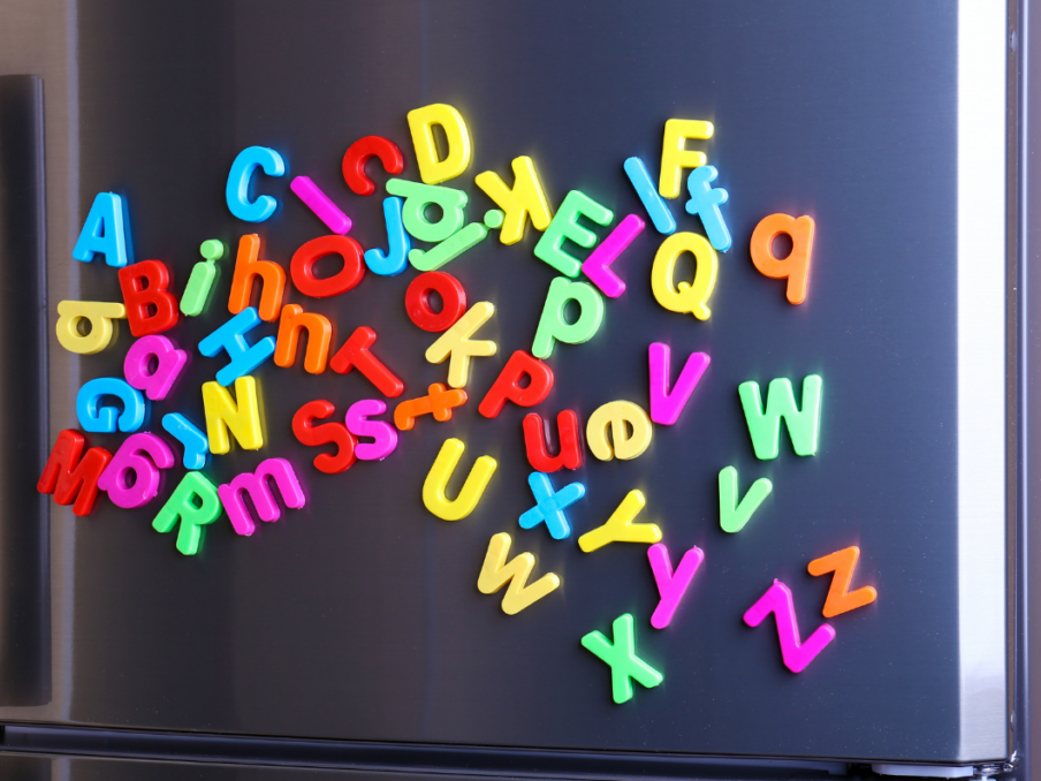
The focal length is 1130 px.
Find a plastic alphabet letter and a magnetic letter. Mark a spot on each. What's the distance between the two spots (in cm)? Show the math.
Plastic alphabet letter: at (622, 659), depth ≈ 45.6 cm
Magnetic letter: at (792, 258), depth ≈ 44.4 cm
Offset in the image plane ≈ 17.2 cm
Depth offset = 45.6 − 44.4 = 1.2 cm
Distance = √(offset in the image plane² + depth offset²) = √(17.2² + 1.2²) = 17.2 cm
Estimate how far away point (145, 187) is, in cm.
49.2
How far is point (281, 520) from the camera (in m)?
0.482
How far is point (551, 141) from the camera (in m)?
0.461
